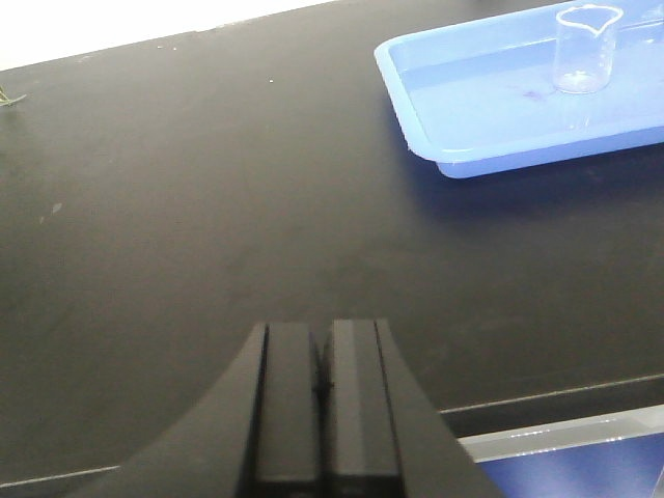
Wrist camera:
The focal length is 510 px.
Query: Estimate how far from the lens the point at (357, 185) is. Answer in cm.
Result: 39.0 centimetres
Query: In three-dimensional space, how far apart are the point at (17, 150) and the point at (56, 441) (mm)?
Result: 412 millimetres
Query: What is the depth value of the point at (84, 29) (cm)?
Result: 83.0 centimetres
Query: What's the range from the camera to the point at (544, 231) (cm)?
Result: 31.2 centimetres
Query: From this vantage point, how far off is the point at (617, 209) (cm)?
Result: 31.5 centimetres
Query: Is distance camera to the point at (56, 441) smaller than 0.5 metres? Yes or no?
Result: Yes
